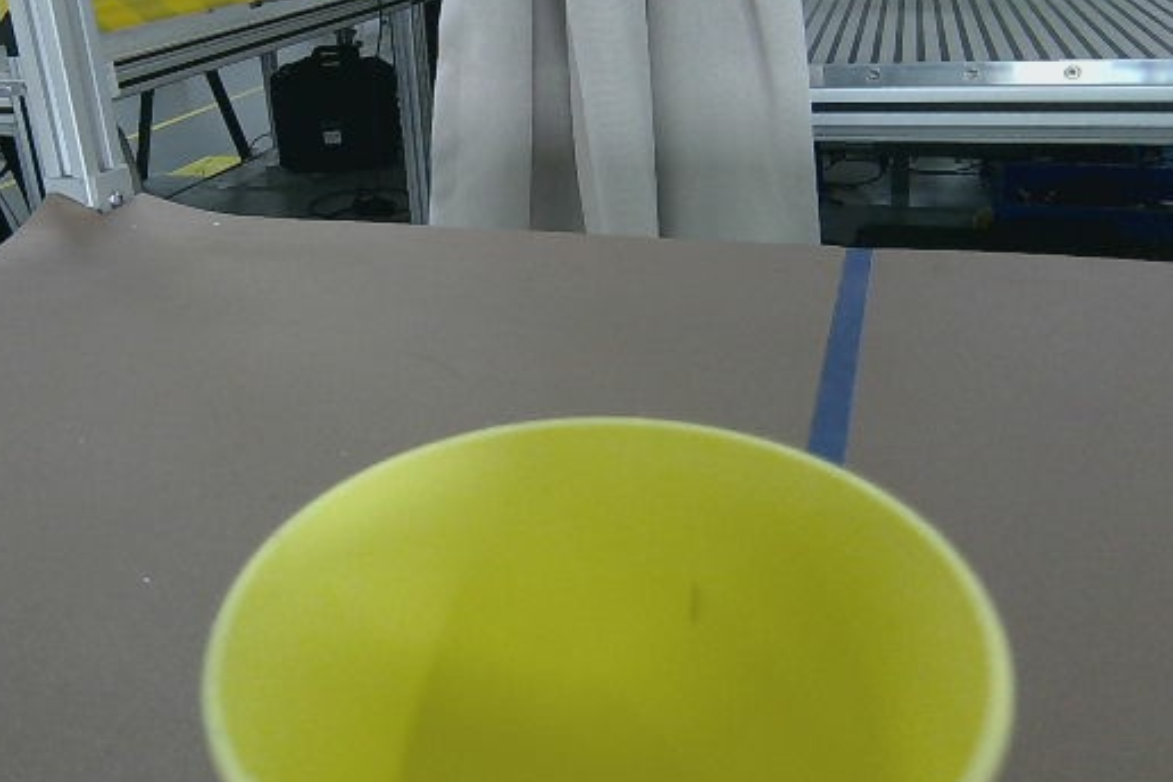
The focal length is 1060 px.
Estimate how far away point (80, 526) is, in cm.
29.0
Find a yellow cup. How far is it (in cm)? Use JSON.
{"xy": [548, 612], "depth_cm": 14.4}
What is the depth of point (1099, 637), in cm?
21.7
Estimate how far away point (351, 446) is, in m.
0.320
